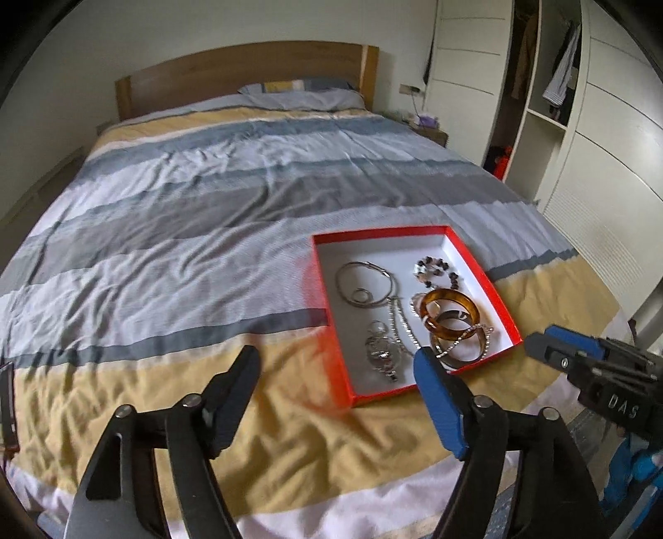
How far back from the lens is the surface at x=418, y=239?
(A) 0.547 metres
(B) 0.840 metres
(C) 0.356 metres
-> (C)
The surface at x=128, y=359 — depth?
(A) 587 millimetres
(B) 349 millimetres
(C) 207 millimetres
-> (C)
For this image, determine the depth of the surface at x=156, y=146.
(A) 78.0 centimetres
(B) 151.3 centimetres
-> (A)
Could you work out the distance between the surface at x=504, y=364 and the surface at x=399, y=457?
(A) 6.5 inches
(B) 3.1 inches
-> (A)
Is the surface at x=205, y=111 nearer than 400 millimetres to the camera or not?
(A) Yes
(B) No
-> (B)
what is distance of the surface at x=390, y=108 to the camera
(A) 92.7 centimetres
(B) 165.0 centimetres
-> (B)
